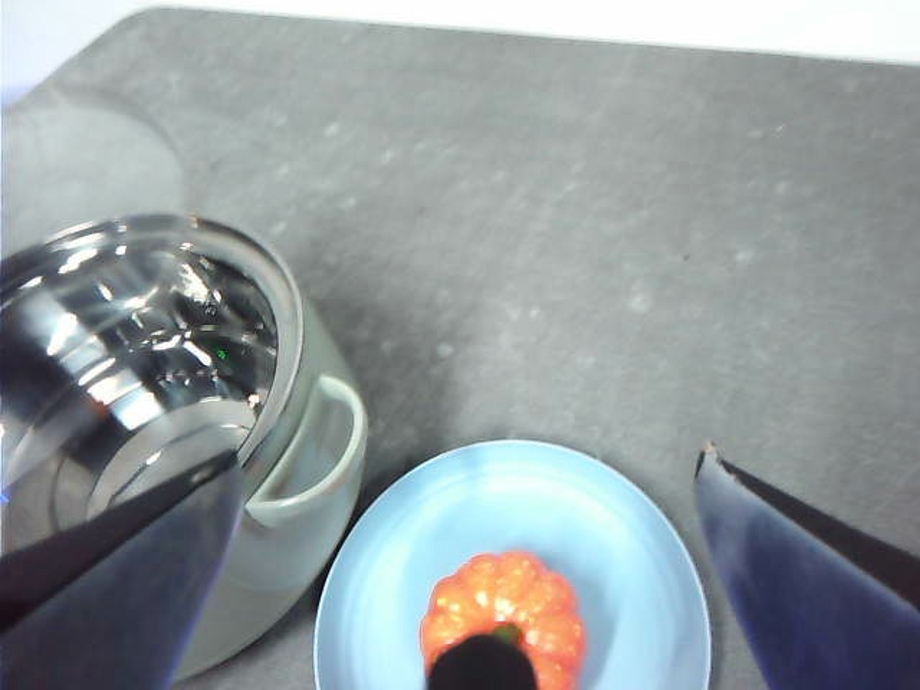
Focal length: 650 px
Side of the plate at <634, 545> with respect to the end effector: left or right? Right!
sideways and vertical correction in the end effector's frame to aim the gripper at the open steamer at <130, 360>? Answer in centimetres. It's 22.4 centimetres left and 9.3 centimetres down in the gripper's frame.
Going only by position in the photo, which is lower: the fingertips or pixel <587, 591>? Pixel <587, 591> is lower in the photo.
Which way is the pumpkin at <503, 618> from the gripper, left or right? right
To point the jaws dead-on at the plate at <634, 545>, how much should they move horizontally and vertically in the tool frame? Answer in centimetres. In the end effector's frame, pointing the fingers straight at the plate at <634, 545> calls for a shift of 9.1 centimetres right and 16.3 centimetres down.
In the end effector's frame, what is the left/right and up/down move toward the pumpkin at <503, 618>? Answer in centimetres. In the tool frame, pointing the fingers straight at the pumpkin at <503, 618> calls for a shift of 1.5 centimetres right and 15.5 centimetres down.
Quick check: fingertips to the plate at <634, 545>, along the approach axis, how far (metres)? Around 0.180 metres to go.
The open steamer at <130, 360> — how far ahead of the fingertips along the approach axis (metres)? That'd be 0.280 metres.
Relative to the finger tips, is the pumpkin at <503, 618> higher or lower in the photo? In the photo, the pumpkin at <503, 618> appears lower than the finger tips.
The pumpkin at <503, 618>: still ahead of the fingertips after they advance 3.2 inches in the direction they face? Yes.
